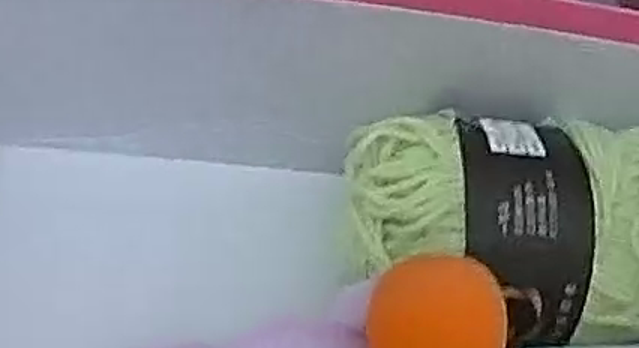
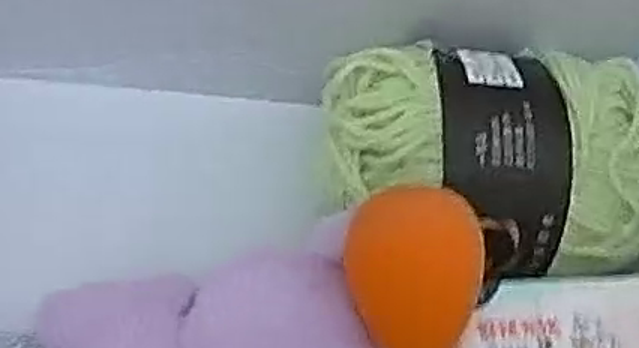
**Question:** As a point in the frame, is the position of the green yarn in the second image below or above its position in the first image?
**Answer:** above

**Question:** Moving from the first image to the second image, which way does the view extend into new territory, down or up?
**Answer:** down

